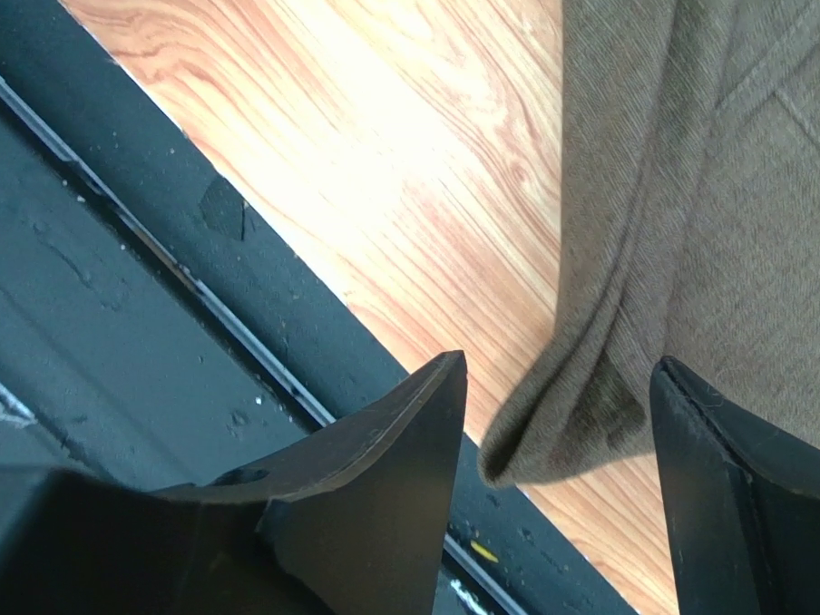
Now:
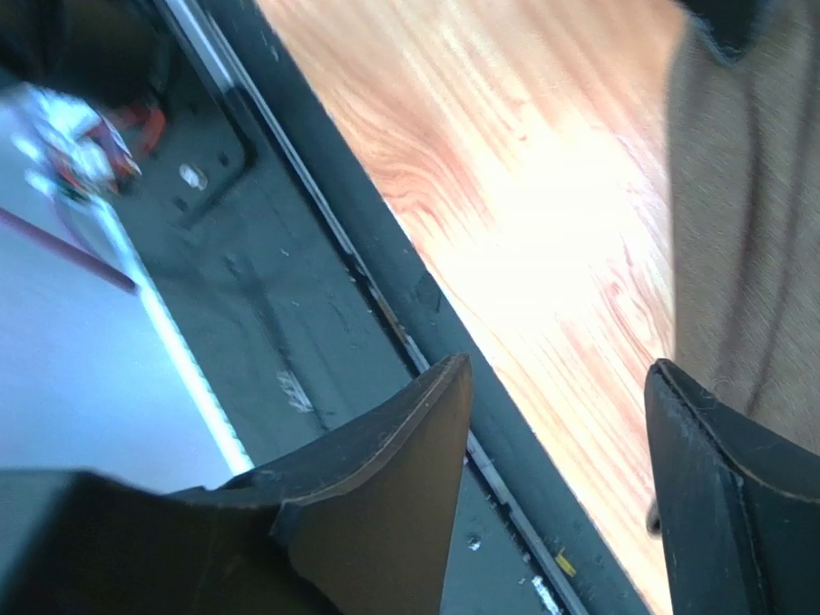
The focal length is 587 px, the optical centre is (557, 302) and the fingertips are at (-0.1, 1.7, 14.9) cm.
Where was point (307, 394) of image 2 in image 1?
[21, 397]
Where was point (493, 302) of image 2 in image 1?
[334, 211]
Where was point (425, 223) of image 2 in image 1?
[202, 97]
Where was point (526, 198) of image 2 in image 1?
[365, 47]
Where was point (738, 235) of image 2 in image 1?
[656, 94]
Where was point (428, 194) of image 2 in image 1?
[199, 49]
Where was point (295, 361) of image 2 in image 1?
out of view
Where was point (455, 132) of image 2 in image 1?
out of view
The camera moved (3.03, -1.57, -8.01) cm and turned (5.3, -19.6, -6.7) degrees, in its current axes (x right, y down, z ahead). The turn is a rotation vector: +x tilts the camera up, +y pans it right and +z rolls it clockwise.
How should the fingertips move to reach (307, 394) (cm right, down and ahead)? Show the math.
Match in image 1: (21, 397)
Lens distortion: small
With the camera's turn undone = (21, 397) rotated by (-5.3, 19.6, 6.7) degrees = (298, 388)
Parallax in x = 298 - 307 = -9 px, too small to triangulate
Depth by eye ≈ 32.4 cm
Right of the camera = (x - centre x) × depth / focal length = (307 - 557) × 32.4 / 587 = -13.8 cm
Down from the camera = (y - centre y) × depth / focal length = (394 - 302) × 32.4 / 587 = 5.1 cm
From the fingertips = (right, down, depth) - fingertips = (-13.8, 5.1, 32.4) - (-0.1, 1.7, 14.9) = (-13.7, 3.4, 17.5) cm
Between the fingers? no
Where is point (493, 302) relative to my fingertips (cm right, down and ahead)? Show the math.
Match in image 1: (334, 211)
Lens distortion: small
With the camera's turn undone = (334, 211) rotated by (-5.3, 19.6, 6.7) degrees = (554, 258)
Parallax in x = 554 - 493 = 61 px
Pixels from centre = 554 - 557 = -3 px
Depth = (focal length × move right - pixels from centre × move ahead) / parallax = (587 × 3.03 - (-3) × (-8.01)) / 61 = (1778.61 - 24.03) / 61 = 1754.58 / 61 = 28.8 cm
Right of the camera = (x - centre x) × depth / focal length = (493 - 557) × 28.8 / 587 = -3.1 cm
Down from the camera = (y - centre y) × depth / focal length = (302 - 302) × 28.8 / 587 = 0.0 cm
From the fingertips = (right, down, depth) - fingertips = (-3.1, 0.0, 28.8) - (-0.1, 1.7, 14.9) = (-3.0, -1.7, 13.9) cm
Between the fingers? no
